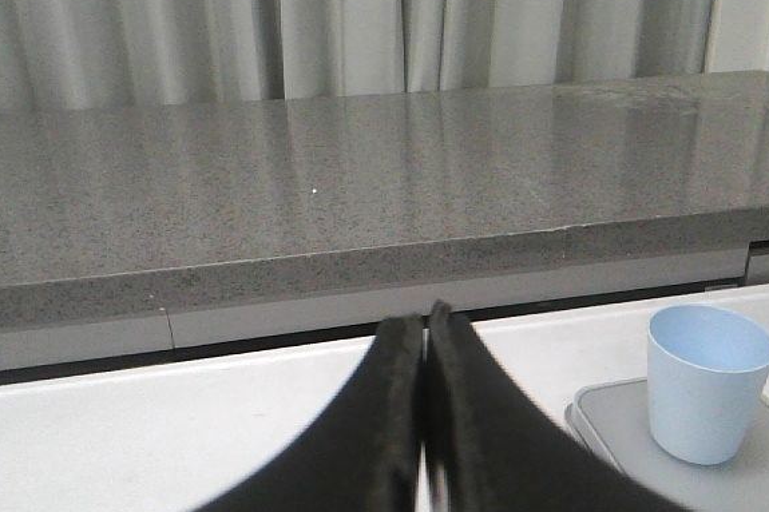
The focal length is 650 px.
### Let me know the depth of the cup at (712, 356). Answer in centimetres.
About 44.7 centimetres from the camera.

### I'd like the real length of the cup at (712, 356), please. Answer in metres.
Around 0.101 metres long.

